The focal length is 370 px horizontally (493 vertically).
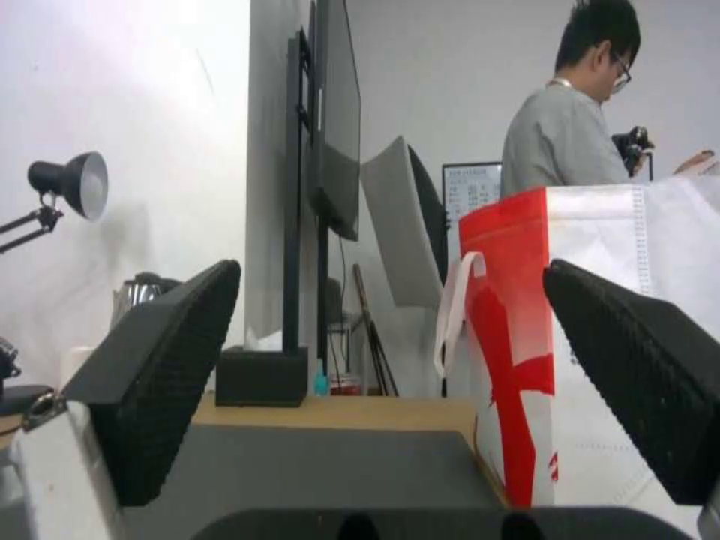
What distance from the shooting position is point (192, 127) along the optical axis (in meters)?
1.009

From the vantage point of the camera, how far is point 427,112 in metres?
3.123

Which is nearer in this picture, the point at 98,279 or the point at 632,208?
the point at 632,208

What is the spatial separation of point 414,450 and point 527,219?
0.380m

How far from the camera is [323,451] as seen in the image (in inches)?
24.57

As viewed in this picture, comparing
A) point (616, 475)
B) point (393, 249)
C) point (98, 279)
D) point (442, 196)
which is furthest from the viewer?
point (442, 196)

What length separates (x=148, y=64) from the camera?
1.028 m

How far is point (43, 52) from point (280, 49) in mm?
685

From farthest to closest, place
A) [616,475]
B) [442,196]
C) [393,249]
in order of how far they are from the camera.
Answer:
[442,196] → [393,249] → [616,475]

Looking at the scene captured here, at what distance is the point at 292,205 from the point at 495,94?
2.538 m

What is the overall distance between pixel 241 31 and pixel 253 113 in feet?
0.554

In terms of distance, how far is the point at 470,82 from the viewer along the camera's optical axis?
3.083 metres

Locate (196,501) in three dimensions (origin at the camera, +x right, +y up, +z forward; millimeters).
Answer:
(-215, -221, 468)

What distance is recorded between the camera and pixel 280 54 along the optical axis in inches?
49.14

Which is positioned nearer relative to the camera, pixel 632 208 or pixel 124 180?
pixel 632 208

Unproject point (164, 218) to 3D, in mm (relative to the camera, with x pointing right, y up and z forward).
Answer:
(-549, 114, 1003)

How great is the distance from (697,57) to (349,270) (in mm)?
3000

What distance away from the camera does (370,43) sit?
3.233 metres

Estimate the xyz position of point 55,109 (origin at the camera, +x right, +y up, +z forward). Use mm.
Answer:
(-893, 357, 1046)

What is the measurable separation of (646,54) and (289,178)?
3.236 meters

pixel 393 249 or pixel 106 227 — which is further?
pixel 393 249

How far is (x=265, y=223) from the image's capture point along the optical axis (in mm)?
1119

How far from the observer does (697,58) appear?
9.276 feet
